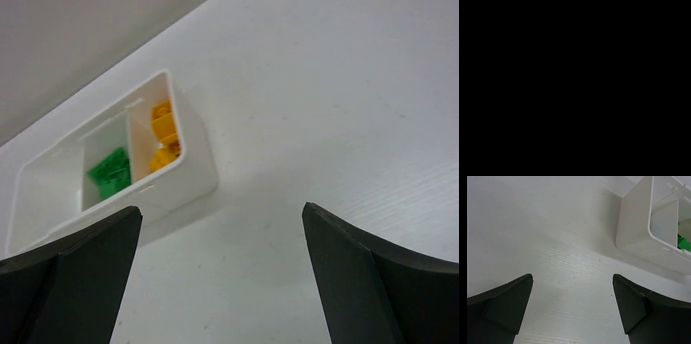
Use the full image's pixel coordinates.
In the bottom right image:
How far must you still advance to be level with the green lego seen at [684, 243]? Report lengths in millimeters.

129 mm

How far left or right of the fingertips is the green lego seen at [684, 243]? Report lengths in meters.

Right by 0.230 m

